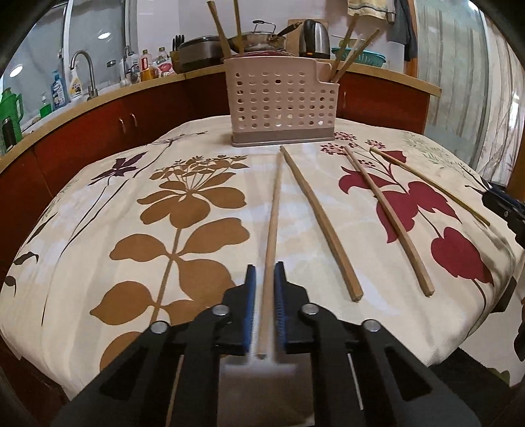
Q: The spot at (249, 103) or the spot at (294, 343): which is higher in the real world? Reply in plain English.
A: It's the spot at (249, 103).
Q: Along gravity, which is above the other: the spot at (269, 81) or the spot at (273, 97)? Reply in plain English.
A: It's the spot at (269, 81).
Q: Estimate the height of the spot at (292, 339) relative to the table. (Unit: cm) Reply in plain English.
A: It's 3.9 cm up.
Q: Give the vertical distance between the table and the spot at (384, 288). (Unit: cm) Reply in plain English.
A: It's 0.0 cm up.
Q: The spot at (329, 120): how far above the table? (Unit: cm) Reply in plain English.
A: Its height is 3.8 cm.
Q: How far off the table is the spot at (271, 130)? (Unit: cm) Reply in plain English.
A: Its height is 2.3 cm.
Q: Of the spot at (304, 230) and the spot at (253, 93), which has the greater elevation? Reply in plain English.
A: The spot at (253, 93) is higher.
